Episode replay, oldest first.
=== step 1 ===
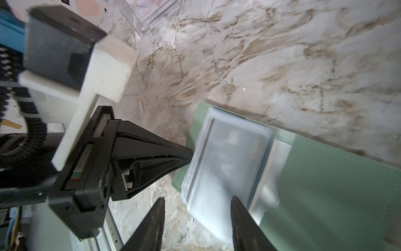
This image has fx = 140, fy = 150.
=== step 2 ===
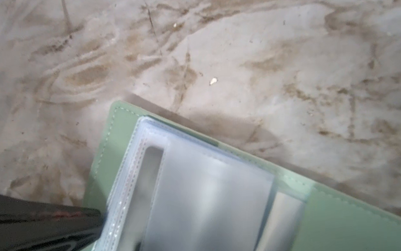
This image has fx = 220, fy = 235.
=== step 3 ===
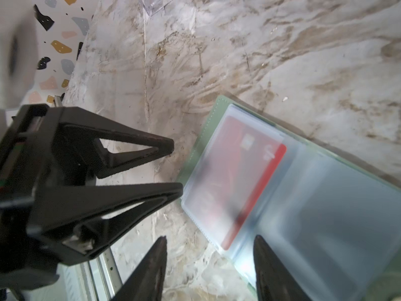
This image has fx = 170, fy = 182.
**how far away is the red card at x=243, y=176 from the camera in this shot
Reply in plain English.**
Approximately 4.9 in.

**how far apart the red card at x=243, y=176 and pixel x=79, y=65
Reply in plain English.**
The distance is about 19.7 in.

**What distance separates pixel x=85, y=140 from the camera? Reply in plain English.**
Pixel x=85, y=140 sits about 5.2 in away.

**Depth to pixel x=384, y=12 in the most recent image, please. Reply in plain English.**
That's 3.7 in.

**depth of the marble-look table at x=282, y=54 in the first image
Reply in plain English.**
Maybe 5.3 in.

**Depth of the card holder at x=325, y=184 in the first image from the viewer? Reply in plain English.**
Close to 3.8 in.

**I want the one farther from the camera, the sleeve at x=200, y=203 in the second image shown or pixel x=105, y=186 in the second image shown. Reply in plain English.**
Farther: pixel x=105, y=186 in the second image shown

